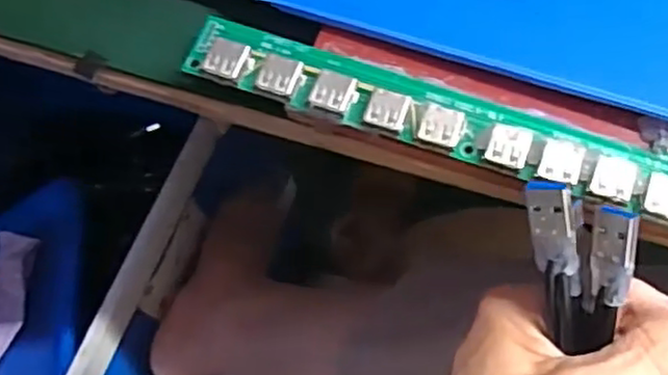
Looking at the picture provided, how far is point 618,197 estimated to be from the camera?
0.716ft

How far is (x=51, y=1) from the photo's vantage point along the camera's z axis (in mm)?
291

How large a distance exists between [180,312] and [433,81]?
36.2cm

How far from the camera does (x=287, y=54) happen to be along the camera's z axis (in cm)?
25.4

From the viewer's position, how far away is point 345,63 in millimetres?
251

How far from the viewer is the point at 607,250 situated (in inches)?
7.77

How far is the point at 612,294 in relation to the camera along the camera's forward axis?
0.199 metres

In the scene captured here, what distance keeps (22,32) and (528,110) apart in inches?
7.63

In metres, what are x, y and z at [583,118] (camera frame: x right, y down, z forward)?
(0.088, -0.024, 0.237)

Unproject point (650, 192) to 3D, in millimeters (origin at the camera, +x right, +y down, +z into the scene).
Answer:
(104, 2, 217)

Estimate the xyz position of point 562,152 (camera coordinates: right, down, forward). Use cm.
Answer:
(7.6, -1.2, 22.5)

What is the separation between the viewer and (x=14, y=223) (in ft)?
2.226

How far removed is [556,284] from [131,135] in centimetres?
63.5

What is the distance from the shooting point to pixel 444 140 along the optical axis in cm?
23.2

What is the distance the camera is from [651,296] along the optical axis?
0.212m
